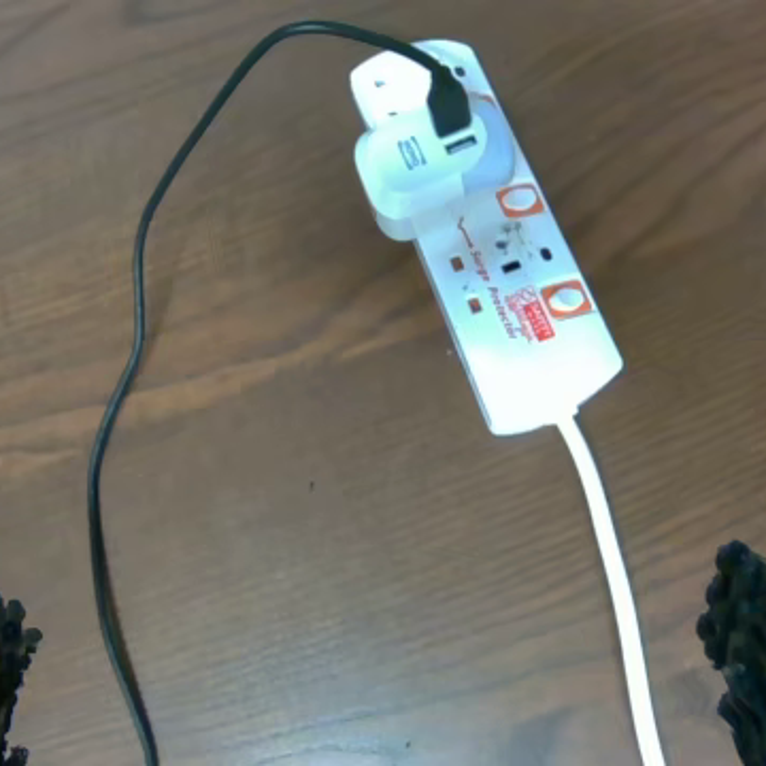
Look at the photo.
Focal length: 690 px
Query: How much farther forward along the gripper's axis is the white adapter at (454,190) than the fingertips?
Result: about 0.241m
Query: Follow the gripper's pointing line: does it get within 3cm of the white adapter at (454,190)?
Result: no
